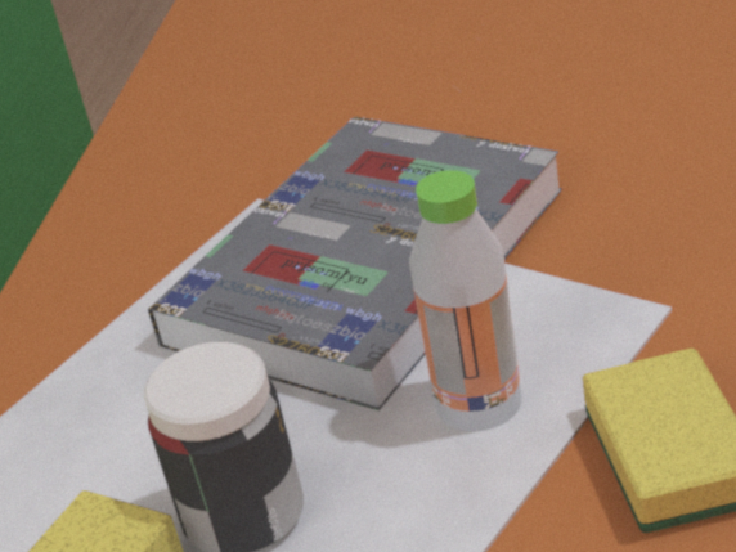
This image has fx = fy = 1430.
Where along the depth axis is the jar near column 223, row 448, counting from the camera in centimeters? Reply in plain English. Approximately 69.6 cm.
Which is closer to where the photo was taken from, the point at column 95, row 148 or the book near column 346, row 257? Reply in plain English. The nearer one is the book near column 346, row 257.
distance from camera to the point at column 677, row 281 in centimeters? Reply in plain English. Approximately 87.7 cm.
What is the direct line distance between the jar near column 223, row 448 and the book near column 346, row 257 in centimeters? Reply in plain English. Somewhere around 22.7 cm.
